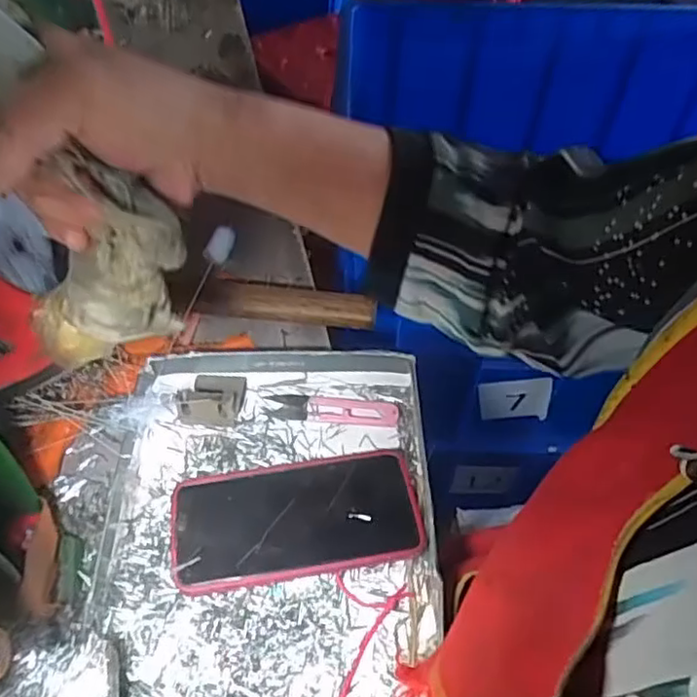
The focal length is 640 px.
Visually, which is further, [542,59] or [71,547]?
[542,59]

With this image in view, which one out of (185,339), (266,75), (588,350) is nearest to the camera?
(588,350)

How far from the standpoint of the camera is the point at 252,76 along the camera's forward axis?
2.702 feet

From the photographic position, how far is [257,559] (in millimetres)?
405

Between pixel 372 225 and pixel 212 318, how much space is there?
9.95 inches

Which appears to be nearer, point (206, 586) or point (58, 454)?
point (206, 586)

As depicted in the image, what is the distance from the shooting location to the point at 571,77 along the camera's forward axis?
0.91m

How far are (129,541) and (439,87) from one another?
756 millimetres

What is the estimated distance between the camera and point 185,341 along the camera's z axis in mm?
549

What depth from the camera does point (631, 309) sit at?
0.30m

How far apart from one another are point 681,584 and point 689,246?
0.14 meters

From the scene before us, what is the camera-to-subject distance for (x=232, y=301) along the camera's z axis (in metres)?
0.54

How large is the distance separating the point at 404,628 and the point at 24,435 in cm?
29.7

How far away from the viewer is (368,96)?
933mm

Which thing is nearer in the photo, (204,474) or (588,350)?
(588,350)

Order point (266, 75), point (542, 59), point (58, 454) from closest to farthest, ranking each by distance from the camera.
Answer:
point (58, 454) < point (542, 59) < point (266, 75)

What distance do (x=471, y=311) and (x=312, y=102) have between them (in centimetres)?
92.7

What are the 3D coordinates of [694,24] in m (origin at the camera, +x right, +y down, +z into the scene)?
(0.458, -0.429, 0.846)

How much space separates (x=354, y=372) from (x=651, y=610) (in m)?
0.33

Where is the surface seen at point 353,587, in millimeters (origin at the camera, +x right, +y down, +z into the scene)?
(3, 154, 411)

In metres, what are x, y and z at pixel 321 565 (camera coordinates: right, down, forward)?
(-0.017, 0.137, 0.404)

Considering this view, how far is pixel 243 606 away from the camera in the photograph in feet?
1.29

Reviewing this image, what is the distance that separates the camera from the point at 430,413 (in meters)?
0.95
